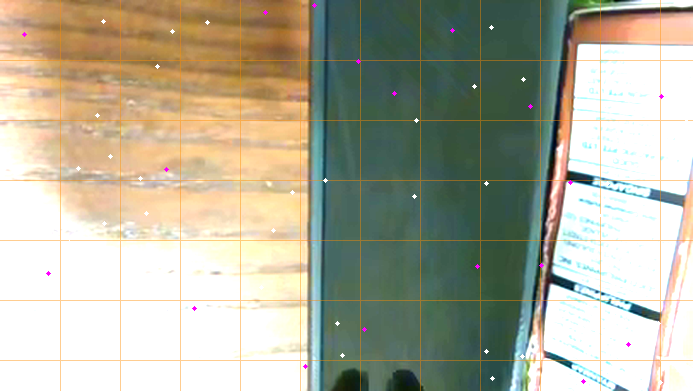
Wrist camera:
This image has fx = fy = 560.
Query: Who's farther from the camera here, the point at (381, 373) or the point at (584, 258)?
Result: The point at (381, 373)
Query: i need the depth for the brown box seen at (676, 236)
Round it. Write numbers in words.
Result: Seven centimetres
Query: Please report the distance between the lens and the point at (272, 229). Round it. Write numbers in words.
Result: Fifteen centimetres
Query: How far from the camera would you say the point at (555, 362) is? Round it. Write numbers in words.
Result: Nine centimetres
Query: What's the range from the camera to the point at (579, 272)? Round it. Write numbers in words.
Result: Eight centimetres
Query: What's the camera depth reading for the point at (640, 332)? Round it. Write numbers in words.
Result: Eight centimetres
